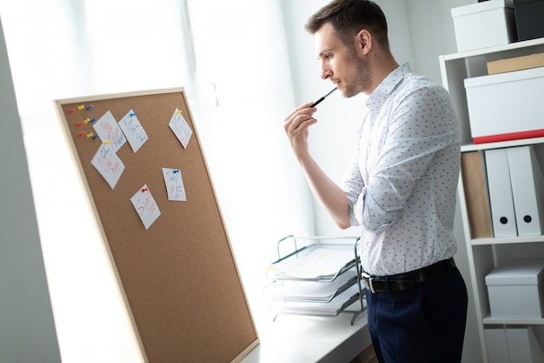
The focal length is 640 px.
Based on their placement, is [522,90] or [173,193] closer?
[173,193]

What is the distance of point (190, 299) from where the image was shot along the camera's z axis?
1830 millimetres

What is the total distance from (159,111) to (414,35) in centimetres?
163

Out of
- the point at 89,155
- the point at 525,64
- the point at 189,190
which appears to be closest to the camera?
the point at 89,155

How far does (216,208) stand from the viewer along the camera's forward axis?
6.71ft

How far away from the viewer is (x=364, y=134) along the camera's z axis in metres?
2.02

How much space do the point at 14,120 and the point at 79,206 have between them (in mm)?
408

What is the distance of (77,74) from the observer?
188 cm

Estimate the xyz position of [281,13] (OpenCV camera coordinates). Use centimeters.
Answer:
(5, -78, 294)

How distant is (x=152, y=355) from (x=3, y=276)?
430 mm

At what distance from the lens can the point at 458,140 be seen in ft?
6.10

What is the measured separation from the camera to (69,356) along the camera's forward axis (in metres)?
1.81

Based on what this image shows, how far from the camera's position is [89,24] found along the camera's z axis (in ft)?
6.37

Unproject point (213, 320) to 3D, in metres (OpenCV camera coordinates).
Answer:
(-0.18, 0.42, 1.90)

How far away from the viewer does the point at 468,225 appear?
8.59 ft

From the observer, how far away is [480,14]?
253 centimetres

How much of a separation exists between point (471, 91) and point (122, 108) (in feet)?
4.77

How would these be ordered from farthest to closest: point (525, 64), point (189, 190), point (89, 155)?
point (525, 64), point (189, 190), point (89, 155)

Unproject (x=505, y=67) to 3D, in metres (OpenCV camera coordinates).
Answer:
(0.92, -0.45, 2.49)

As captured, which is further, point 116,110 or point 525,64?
point 525,64

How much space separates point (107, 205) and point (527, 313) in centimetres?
176

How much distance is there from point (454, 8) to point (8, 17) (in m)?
1.90

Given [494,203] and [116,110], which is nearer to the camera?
[116,110]
